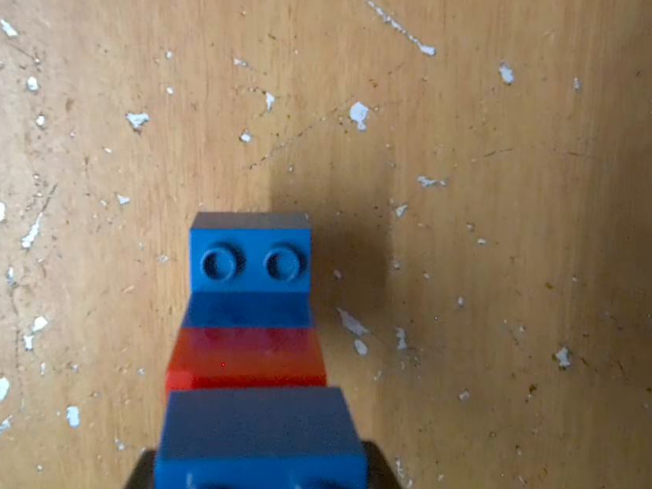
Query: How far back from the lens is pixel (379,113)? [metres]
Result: 0.187 m
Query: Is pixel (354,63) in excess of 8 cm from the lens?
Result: Yep
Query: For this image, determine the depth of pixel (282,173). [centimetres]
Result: 18.8 cm
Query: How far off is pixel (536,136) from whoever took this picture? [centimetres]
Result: 19.7 cm
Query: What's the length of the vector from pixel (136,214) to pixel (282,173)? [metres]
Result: 0.055 m
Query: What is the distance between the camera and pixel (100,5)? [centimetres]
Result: 16.3 cm
